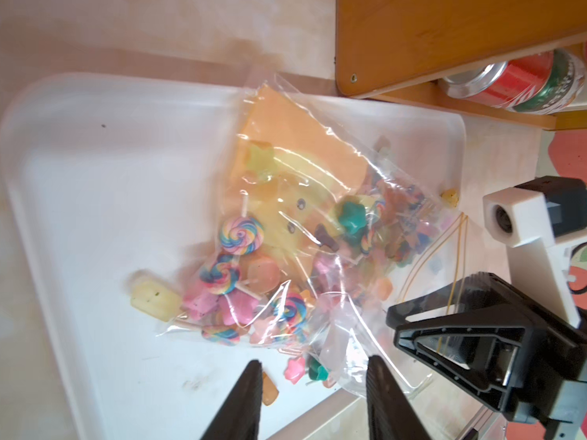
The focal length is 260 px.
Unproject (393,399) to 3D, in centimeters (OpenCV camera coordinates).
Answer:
(2.8, 4.7, 7.1)

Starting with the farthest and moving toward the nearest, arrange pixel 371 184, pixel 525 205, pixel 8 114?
pixel 371 184, pixel 525 205, pixel 8 114

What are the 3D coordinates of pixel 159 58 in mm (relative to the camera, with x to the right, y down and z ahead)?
(-71, -81, 146)

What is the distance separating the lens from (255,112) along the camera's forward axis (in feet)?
0.555

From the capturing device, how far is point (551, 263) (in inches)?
5.93

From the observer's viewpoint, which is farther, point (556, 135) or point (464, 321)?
point (556, 135)

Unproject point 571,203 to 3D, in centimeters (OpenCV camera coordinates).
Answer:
(17.1, -1.0, 15.1)

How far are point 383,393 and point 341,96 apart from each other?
197 millimetres

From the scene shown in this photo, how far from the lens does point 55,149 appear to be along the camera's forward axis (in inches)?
5.07

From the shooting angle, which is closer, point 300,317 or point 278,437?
point 300,317

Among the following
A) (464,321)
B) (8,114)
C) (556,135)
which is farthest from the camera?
(556,135)

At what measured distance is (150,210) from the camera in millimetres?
153

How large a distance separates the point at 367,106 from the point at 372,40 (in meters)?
0.049

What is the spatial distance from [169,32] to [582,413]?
0.303 m

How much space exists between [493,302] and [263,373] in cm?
18.6

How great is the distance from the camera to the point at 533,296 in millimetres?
176

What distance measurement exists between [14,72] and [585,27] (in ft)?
0.755

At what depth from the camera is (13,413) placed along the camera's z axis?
0.139 m

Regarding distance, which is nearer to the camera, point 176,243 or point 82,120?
point 82,120

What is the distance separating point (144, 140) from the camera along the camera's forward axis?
0.146 m

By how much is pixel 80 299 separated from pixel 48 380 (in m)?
0.042

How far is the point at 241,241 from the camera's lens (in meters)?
0.167

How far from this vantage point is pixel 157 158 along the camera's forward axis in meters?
0.150
